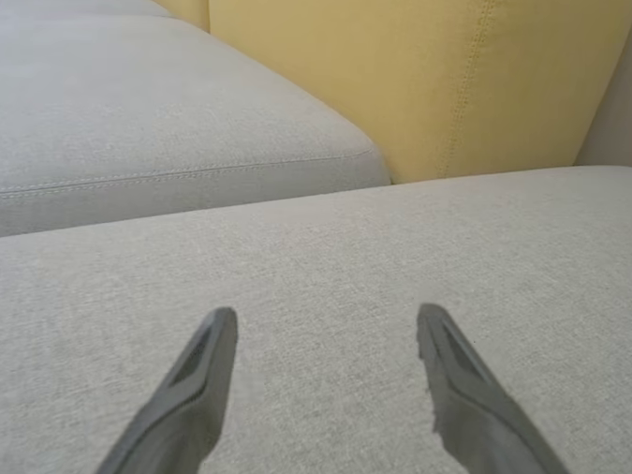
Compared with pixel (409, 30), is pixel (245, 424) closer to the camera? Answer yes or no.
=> yes
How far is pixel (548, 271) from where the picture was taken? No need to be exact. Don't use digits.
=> thirty centimetres
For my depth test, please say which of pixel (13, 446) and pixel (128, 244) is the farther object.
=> pixel (128, 244)
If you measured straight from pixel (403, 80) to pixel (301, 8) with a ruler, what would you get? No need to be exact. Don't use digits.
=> thirty-five centimetres
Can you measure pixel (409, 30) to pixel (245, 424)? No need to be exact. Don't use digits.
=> sixty-one centimetres
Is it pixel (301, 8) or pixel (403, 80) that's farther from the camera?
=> pixel (301, 8)
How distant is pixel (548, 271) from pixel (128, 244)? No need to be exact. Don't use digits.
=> twenty-eight centimetres
